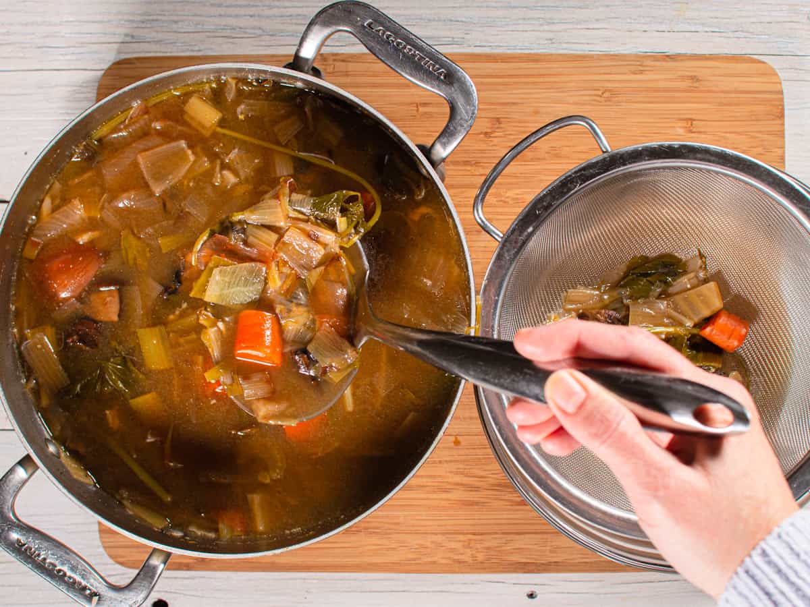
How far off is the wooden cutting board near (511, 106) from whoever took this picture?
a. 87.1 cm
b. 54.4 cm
b
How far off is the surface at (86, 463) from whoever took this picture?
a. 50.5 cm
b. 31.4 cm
a
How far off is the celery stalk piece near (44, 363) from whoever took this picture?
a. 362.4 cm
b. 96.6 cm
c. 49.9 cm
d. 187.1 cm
c
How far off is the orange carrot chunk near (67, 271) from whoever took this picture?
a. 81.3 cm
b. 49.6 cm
b
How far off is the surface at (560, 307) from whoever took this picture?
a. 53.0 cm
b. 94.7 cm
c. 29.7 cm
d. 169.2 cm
a
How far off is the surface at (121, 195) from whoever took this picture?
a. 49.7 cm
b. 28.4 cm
a
